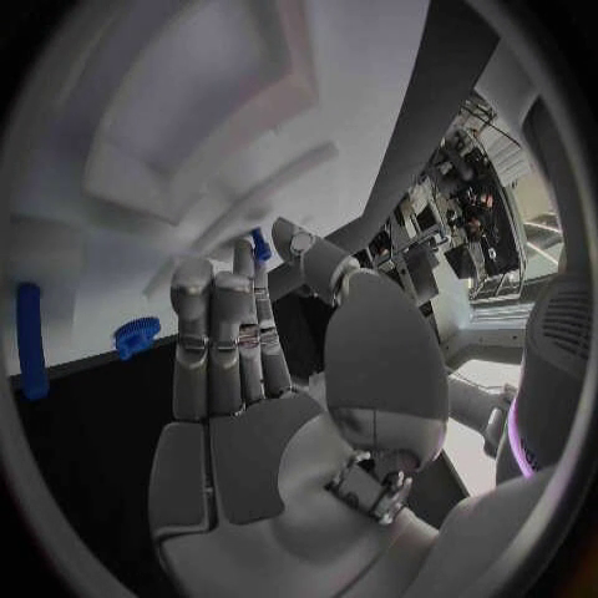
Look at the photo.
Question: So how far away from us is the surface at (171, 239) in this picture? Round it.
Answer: 9 centimetres

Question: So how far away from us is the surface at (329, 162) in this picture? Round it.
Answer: 10 centimetres

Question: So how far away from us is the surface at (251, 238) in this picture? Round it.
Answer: 14 centimetres

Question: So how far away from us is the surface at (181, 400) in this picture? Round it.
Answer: 7 centimetres

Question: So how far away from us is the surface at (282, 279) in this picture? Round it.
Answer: 40 centimetres

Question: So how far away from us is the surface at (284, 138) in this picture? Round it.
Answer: 7 centimetres

